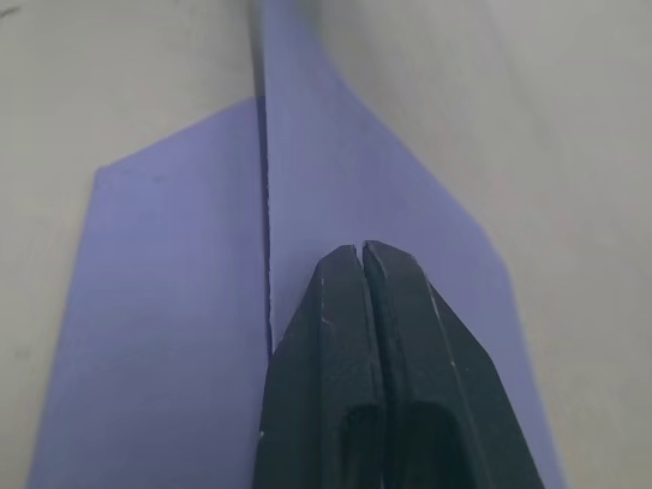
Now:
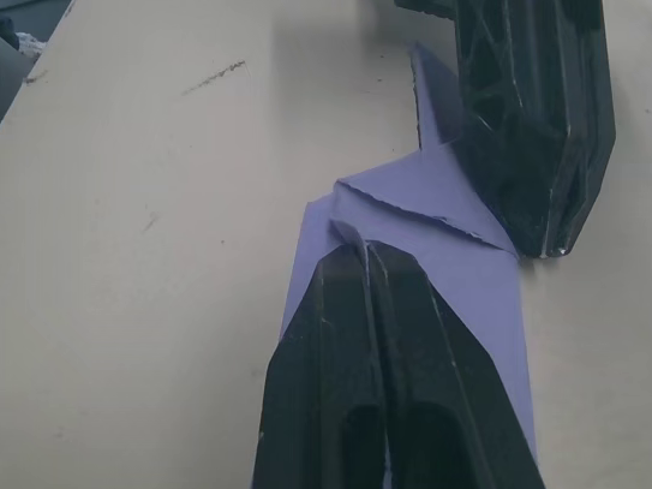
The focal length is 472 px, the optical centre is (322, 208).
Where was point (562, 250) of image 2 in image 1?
moved
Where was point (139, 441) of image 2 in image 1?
out of view
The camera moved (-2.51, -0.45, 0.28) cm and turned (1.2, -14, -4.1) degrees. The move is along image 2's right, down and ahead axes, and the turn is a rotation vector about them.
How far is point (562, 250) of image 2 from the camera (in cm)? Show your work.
Same point in image 1: it moved, so can't triangulate
Depth by eye: about 10.5 cm
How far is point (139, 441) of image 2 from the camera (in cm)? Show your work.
Same point in image 1: out of view, so can't triangulate
Depth by eye: about 8.0 cm
